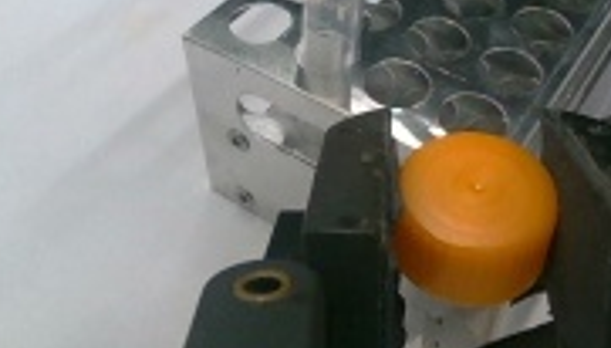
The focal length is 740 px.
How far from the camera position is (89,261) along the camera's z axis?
258 millimetres

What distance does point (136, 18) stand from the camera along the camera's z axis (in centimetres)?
34.0

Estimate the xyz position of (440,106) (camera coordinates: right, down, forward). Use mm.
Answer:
(37, -19, 199)

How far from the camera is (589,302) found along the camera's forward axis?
79mm

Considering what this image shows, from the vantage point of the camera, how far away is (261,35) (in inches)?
8.60

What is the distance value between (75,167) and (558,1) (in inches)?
7.22

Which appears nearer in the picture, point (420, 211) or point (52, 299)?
point (420, 211)

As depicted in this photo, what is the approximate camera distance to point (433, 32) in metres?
0.218

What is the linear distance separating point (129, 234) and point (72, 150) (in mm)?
48

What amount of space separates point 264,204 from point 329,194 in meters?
0.176

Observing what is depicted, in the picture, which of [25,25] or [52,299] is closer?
[52,299]

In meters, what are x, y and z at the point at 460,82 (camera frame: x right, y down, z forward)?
(0.044, -0.026, 0.204)

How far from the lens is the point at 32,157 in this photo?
28.9 cm

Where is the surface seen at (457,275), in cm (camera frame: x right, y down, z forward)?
(1.9, 1.3, 9.0)

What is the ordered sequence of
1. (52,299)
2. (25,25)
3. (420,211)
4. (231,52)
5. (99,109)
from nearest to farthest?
(420,211) < (231,52) < (52,299) < (99,109) < (25,25)

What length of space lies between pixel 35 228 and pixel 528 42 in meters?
0.179

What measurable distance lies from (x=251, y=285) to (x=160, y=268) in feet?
0.612

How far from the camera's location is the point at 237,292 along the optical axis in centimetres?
7.3

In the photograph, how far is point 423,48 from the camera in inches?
8.40

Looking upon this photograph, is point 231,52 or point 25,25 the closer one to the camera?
point 231,52

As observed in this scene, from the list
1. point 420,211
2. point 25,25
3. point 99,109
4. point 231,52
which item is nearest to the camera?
point 420,211

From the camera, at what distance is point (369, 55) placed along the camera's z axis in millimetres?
211

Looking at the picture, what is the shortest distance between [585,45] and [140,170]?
16.6 cm
